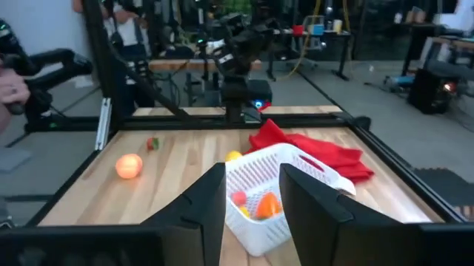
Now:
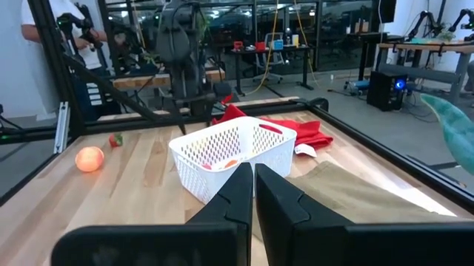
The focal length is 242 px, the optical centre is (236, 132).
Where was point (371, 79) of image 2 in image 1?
[416, 77]
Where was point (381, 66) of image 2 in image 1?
[430, 64]
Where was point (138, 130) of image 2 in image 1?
[173, 131]
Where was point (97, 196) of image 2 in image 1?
[136, 210]
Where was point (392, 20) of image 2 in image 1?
[452, 11]
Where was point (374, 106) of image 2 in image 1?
[415, 107]
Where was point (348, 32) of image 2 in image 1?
[398, 21]
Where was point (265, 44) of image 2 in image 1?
[303, 28]
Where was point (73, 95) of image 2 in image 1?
[114, 91]
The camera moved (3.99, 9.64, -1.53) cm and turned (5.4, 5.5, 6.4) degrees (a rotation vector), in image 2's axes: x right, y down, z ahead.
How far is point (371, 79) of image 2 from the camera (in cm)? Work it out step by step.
Same point in image 1: (416, 77)
Lens distortion: small
With the camera's turn undone = (416, 77) rotated by (-5.4, -5.5, -6.4) degrees = (374, 86)
Shift in y = 86 - 79 = 7 px, too small to triangulate
Depth ≈ 334.6 cm
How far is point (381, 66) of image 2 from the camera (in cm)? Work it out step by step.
Same point in image 1: (430, 64)
Lens distortion: small
With the camera's turn undone = (430, 64) rotated by (-5.4, -5.5, -6.4) degrees = (384, 74)
Shift in y = 74 - 66 = 8 px, too small to triangulate
Depth ≈ 332.5 cm
